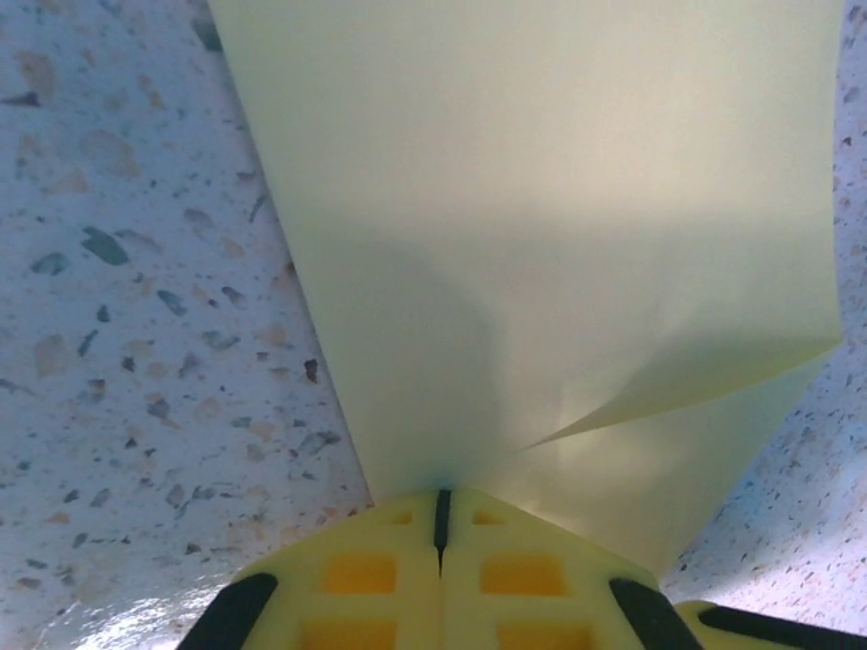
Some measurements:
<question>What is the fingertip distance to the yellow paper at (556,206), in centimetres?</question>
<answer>5.6 centimeters</answer>
